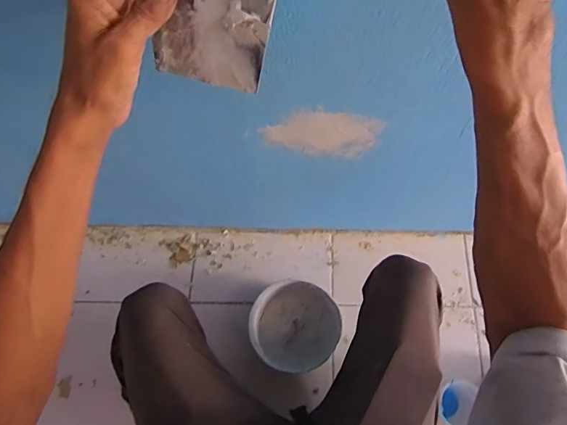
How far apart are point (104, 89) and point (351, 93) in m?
0.267

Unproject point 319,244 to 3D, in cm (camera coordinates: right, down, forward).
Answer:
(8.8, 7.5, 97.1)

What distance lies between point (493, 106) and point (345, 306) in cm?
71.9

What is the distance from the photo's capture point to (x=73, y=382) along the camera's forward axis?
89.8cm

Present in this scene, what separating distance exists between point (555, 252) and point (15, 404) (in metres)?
0.410

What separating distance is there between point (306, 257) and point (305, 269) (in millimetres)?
29

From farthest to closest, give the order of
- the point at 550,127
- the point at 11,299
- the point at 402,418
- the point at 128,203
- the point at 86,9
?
the point at 128,203
the point at 402,418
the point at 11,299
the point at 86,9
the point at 550,127

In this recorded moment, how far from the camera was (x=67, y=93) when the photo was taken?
29.8cm

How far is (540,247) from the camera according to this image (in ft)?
0.877

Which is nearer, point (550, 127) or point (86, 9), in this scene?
point (550, 127)

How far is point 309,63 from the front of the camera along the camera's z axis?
0.420 metres

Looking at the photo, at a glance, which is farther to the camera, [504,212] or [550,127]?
[504,212]

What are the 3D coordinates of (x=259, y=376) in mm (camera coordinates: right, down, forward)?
(-50, 354, 886)

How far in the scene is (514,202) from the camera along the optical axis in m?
0.270

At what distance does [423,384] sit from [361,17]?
49.8 cm

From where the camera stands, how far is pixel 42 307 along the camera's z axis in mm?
331

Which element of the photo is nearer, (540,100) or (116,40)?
(540,100)

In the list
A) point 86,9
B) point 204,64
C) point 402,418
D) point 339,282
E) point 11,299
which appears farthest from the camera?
point 339,282

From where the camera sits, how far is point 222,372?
65.7 cm

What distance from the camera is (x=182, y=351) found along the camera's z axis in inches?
26.31

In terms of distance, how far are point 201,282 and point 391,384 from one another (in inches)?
20.29

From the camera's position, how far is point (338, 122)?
1.700 feet

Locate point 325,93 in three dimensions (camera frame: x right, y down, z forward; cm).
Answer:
(4.9, -13.6, 46.8)
